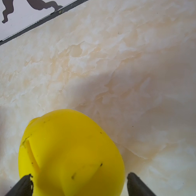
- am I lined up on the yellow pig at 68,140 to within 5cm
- Yes.
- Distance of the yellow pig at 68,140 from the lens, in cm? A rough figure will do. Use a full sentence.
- Measured from the camera, the yellow pig at 68,140 is 9cm away.
